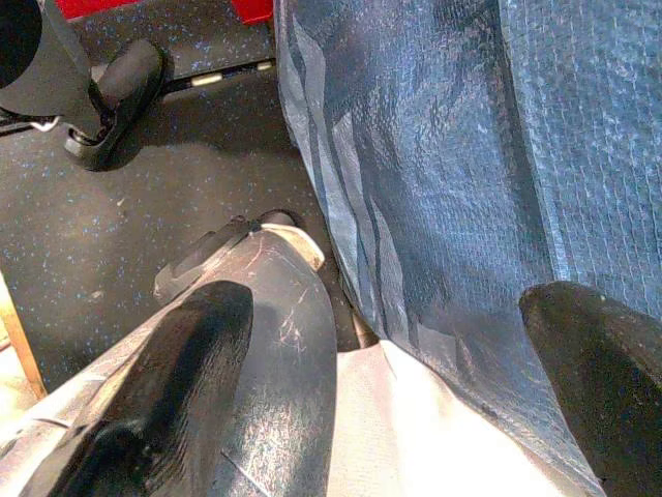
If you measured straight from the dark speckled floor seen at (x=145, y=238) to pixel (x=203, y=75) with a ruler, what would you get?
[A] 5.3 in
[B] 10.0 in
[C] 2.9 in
[B] 10.0 in

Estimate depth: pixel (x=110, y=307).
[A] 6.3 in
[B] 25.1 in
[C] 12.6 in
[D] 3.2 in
[B] 25.1 in

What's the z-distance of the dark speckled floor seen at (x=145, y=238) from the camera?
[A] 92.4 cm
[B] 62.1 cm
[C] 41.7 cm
[B] 62.1 cm

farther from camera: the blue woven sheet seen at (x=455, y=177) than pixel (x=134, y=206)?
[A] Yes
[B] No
[B] No

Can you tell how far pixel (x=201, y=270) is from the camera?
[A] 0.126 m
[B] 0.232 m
[B] 0.232 m

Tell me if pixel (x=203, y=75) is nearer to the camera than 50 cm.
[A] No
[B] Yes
[A] No

